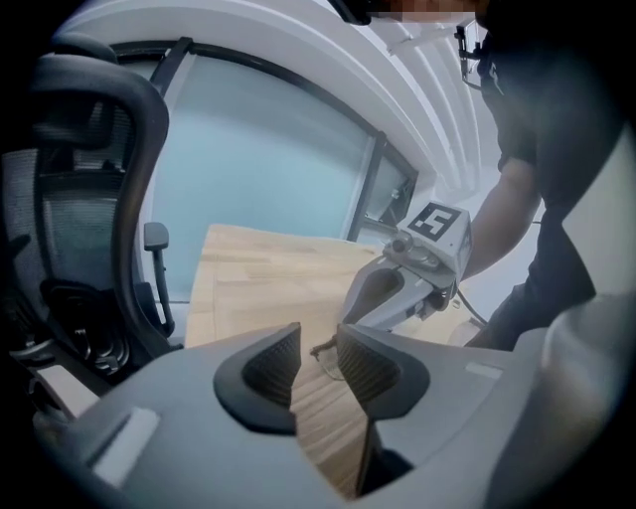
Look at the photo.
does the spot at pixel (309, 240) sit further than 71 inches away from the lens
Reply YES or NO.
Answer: NO
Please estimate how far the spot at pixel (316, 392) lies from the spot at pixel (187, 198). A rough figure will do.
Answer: 43 inches
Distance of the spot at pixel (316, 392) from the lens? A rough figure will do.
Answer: 4 inches
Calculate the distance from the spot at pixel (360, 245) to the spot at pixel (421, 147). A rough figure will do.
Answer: 52 inches
